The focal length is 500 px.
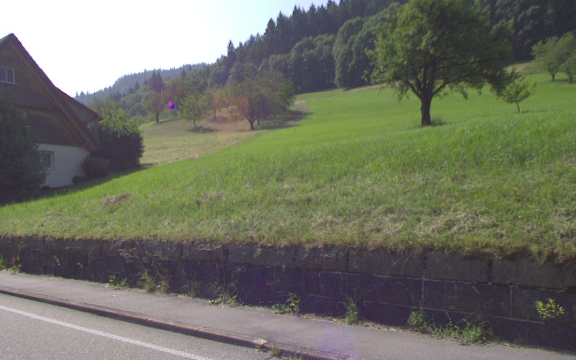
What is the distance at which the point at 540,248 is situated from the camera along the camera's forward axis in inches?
217

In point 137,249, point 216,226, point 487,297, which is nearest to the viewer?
point 487,297

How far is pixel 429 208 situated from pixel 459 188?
1.85 feet

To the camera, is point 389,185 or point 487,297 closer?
point 487,297

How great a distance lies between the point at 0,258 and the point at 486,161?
11.7 meters

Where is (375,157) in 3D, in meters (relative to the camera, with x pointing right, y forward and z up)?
(1.52, 9.30, 0.38)

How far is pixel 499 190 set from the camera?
6646 millimetres

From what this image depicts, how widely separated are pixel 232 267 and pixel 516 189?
159 inches

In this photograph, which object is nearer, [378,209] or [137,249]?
[378,209]

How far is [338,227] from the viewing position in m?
7.09

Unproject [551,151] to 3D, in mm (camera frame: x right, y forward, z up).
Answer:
(3449, 7236, 349)

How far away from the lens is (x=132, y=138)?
41092 mm

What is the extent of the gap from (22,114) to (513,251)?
113 ft

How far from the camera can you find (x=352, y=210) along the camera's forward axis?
7324 mm

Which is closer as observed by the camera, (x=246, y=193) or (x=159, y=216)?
(x=246, y=193)

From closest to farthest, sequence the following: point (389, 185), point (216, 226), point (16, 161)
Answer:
point (389, 185), point (216, 226), point (16, 161)

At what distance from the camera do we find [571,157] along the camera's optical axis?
695 centimetres

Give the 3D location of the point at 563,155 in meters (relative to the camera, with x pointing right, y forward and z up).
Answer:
(3.48, 7.01, 0.28)

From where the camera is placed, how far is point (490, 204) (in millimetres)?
6448

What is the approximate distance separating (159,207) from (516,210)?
22.0 feet

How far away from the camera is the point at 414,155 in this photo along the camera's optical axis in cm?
842

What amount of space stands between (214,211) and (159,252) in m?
1.26

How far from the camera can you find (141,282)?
8.98 meters
